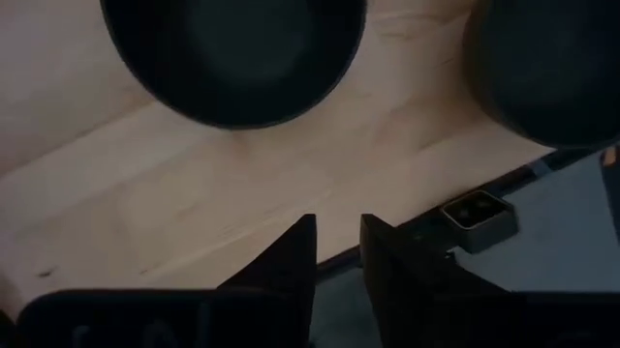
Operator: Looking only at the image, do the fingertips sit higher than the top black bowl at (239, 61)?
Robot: no
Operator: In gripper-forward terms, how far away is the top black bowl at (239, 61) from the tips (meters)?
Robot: 0.168 m
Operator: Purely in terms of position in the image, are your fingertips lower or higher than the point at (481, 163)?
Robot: lower
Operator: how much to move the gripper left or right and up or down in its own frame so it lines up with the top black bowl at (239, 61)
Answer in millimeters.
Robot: left 68 mm / up 57 mm
